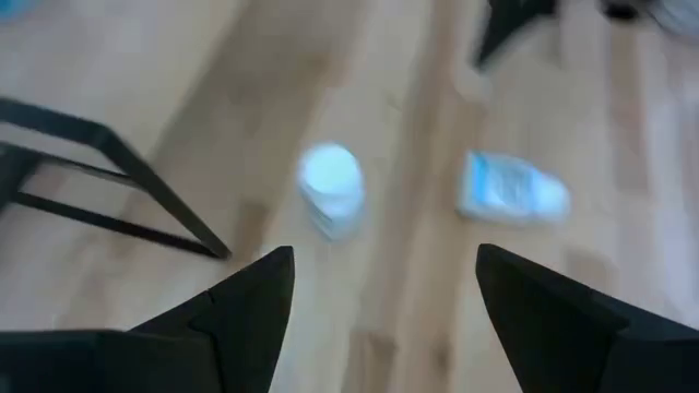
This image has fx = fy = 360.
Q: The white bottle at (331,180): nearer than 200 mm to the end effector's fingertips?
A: yes
